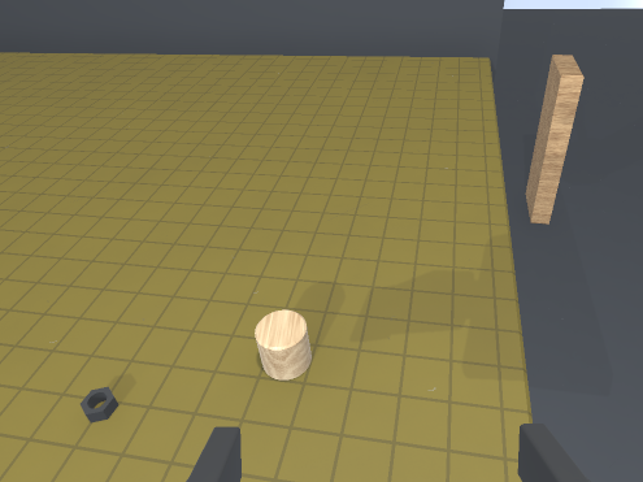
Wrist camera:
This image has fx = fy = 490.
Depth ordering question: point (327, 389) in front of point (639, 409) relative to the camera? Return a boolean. True
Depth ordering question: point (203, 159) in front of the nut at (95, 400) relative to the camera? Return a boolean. False
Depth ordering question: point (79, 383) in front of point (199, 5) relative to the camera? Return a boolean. True
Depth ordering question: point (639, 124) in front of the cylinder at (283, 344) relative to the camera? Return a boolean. False
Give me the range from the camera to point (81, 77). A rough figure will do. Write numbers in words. Sixty-one centimetres
